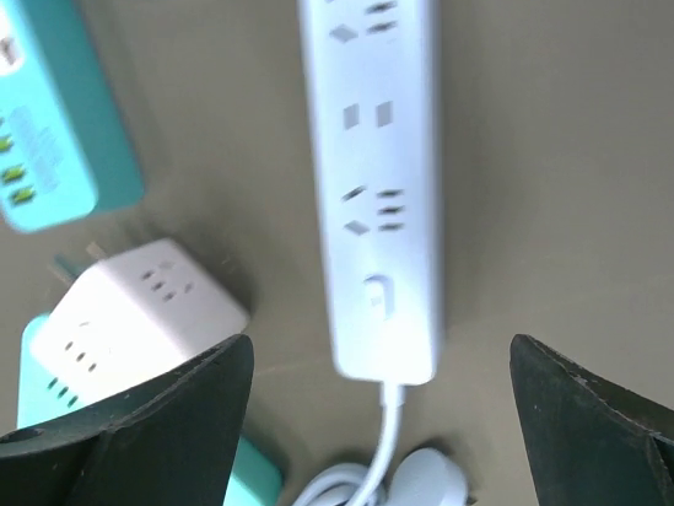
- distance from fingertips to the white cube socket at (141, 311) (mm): 104
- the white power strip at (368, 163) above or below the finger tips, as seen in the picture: above
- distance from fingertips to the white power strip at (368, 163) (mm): 72
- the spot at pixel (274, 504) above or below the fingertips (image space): below
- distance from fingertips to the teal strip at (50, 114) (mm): 168
